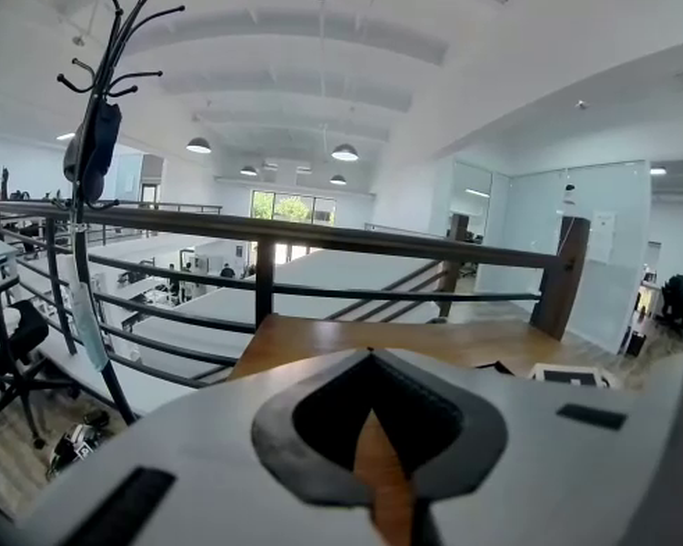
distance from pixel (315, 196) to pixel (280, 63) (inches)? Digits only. 136.0
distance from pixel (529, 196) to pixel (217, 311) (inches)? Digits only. 193.3
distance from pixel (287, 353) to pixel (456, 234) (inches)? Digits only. 92.4
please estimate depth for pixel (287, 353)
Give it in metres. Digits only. 0.507
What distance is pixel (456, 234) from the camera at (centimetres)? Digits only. 220.9
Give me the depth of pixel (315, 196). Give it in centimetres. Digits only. 575.4
